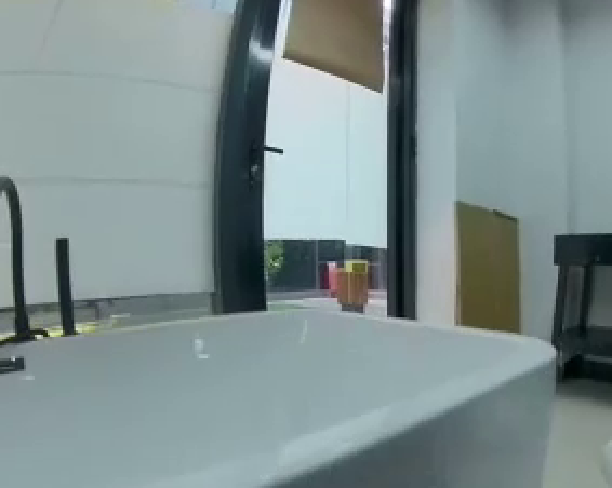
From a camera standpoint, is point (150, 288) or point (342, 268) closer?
point (150, 288)

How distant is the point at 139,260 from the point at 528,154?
2.061m

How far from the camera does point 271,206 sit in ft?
4.797

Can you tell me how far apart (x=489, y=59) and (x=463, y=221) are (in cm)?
112.2

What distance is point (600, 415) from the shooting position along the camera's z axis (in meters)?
0.905

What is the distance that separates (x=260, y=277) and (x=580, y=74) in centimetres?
224.6

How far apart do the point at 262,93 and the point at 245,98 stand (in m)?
0.081

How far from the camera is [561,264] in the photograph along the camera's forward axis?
4.033ft

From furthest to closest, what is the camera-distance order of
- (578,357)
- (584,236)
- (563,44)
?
(563,44) → (578,357) → (584,236)

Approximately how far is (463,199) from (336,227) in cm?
64.6

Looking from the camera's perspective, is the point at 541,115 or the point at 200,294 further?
the point at 541,115

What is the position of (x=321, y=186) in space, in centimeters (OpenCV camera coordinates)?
(6.4, -26.4, 157.6)

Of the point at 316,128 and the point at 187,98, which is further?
the point at 316,128

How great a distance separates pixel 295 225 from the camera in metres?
1.508

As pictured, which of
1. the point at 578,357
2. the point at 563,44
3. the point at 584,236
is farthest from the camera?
the point at 563,44

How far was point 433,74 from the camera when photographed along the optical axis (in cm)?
170.4

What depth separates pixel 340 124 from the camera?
1.646 m

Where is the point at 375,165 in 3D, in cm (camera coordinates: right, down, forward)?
(34.0, -41.9, 172.5)

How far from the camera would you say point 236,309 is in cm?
133.2

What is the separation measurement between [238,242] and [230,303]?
23.5 centimetres

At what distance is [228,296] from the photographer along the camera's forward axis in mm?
1323

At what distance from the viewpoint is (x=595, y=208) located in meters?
1.451

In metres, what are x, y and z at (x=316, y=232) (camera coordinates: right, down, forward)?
(0.048, -0.055, 1.554)
